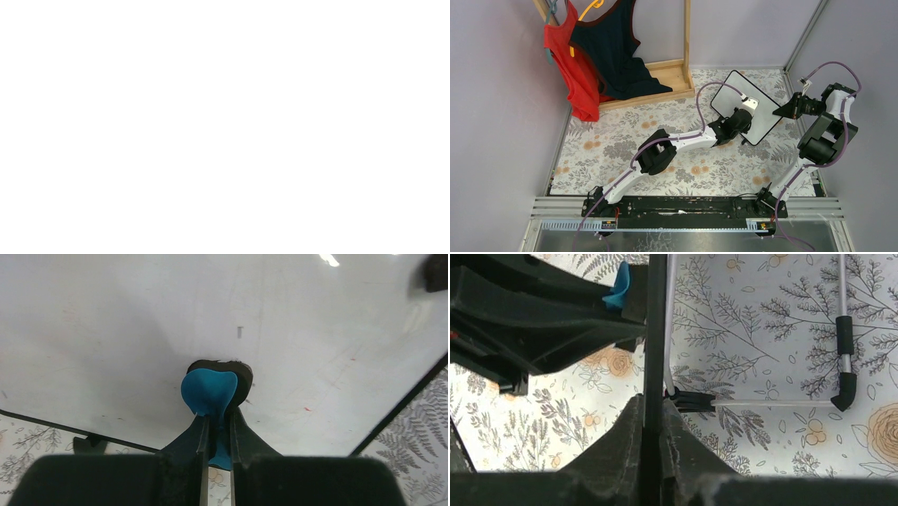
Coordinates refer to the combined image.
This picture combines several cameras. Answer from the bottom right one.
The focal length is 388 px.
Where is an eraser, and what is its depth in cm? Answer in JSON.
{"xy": [618, 285], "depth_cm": 23.9}
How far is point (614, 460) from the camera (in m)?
0.085
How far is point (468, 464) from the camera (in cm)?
49.3
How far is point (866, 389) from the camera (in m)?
0.250
